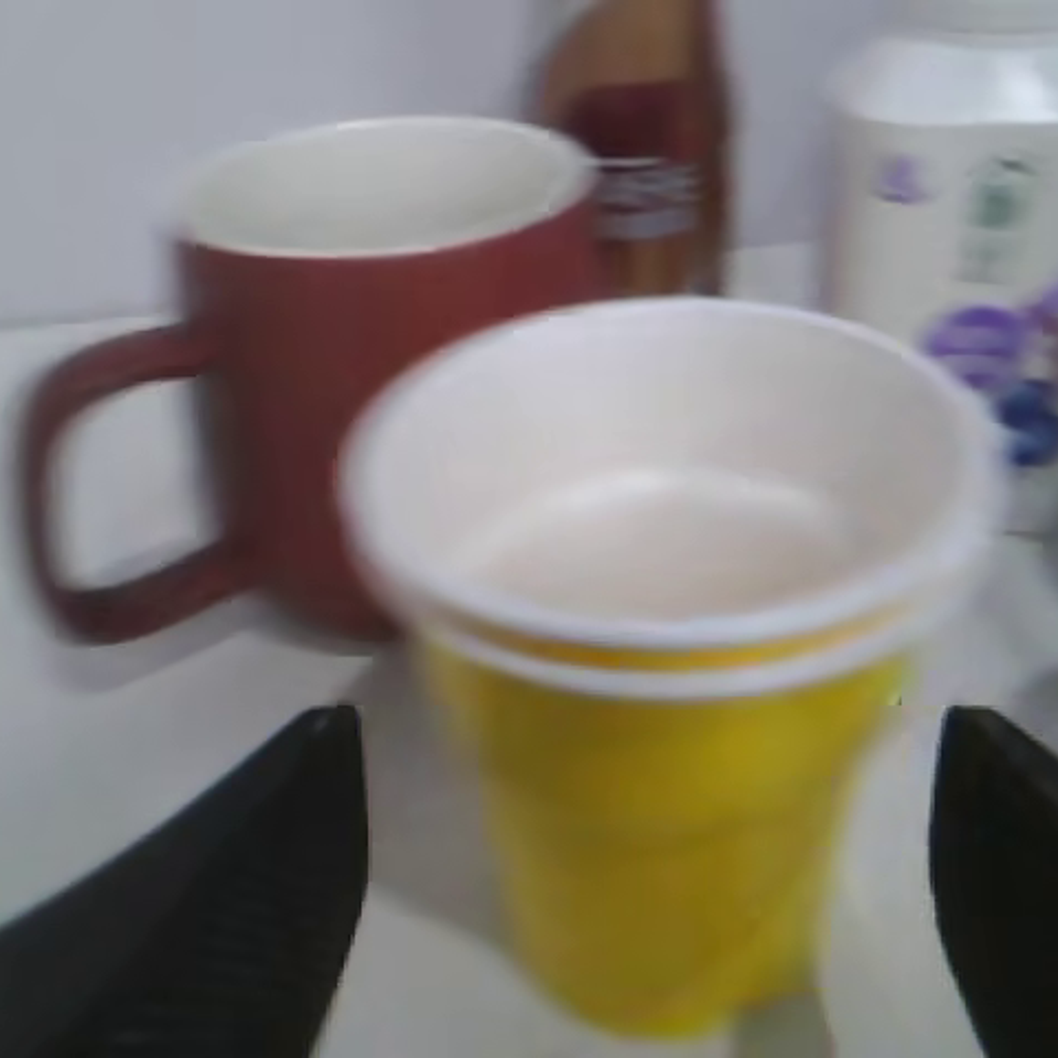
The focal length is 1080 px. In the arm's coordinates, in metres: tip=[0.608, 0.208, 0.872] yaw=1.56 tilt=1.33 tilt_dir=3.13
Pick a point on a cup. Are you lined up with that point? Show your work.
Cup: at (664, 664)
Spot straight below the gripper: (639, 882)
Error right in the image ≈ 0.002 m
Error up in the image ≈ -0.007 m (measured parallel to the ground, though from here the point appears above the landing spot)
Image right, in the arm's axes = (cos(yaw), sin(yaw)) = (cos(1.56), sin(1.56)) = (0.011, 1.000)
Image up, in the arm's axes = (-sin(yaw), cos(yaw)) = (-1.000, 0.011)
Move = error right × image right + error up × image up = 0.002 × (0.011, 1.000) + (-0.007) × (-1.000, 0.011) = (0.007, 0.002) m
Goal = tip + move = (0.608, 0.208) + (0.007, 0.002) = (0.615, 0.210) m
Distance to move = √(0.007² + 0.002²) = 0.007 m
Lined up (within 0.02 m)? 0.007 < 0.02, so yes
